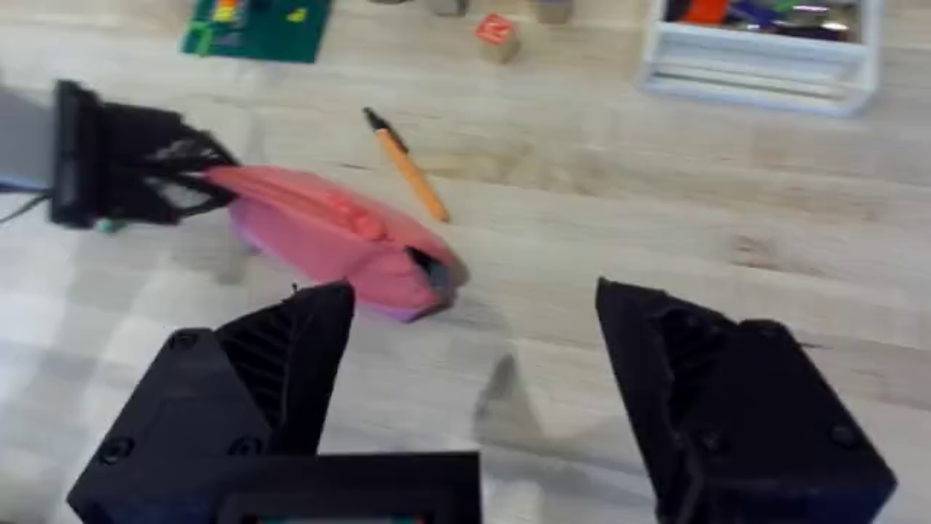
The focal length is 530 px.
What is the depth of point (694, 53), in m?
0.48
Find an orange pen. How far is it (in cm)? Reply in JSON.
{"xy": [389, 139], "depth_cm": 51.2}
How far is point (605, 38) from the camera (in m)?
0.52
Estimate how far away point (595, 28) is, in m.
0.53
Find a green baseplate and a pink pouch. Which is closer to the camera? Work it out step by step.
Green baseplate: at (280, 35), depth ≈ 57.5 cm
Pink pouch: at (341, 237), depth ≈ 40.7 cm
Depths: 40.7 < 57.5
Closer to the camera: pink pouch
